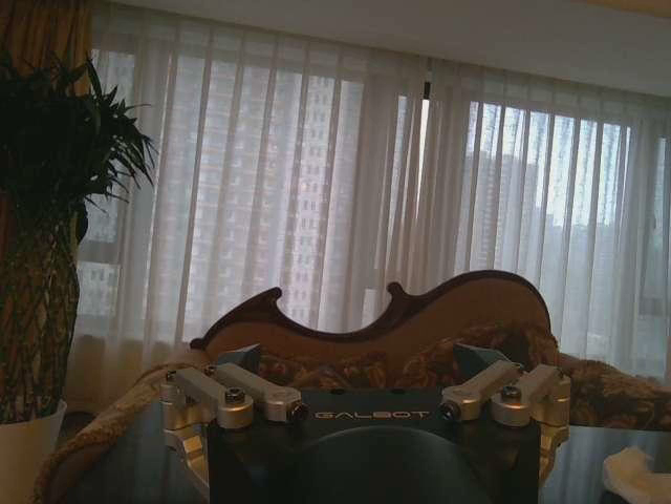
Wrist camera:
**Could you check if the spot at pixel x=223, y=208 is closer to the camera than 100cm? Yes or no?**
no

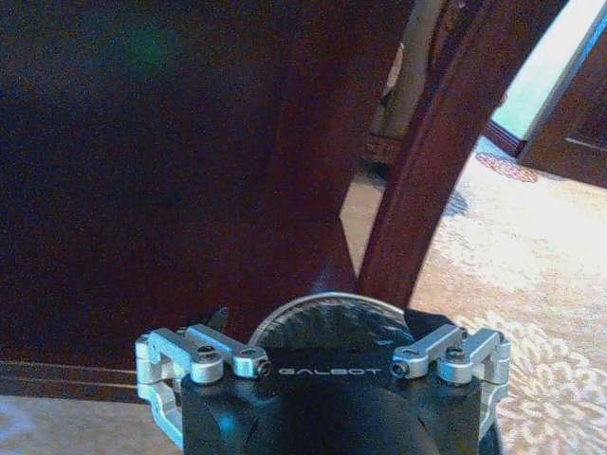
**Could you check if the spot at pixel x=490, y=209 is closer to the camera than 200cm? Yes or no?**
yes

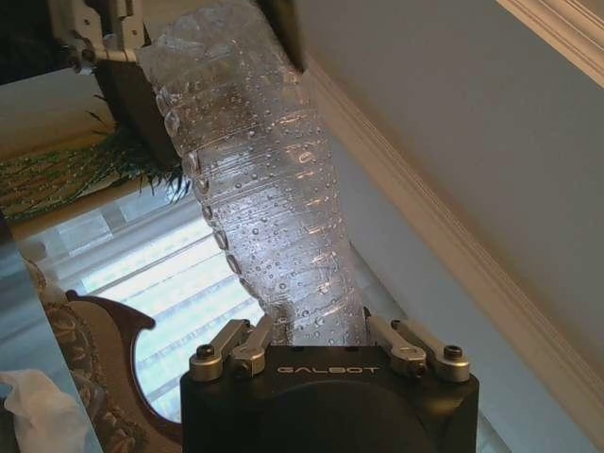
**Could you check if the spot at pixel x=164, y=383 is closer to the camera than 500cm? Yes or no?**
yes

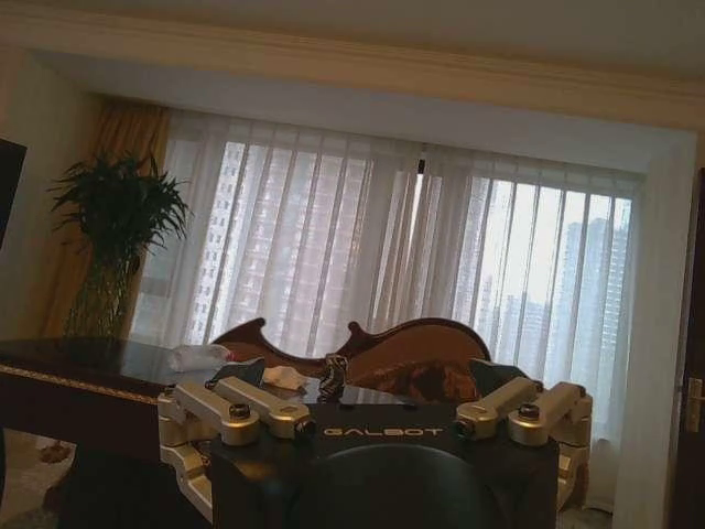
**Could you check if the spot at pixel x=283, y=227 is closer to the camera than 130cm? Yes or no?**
no

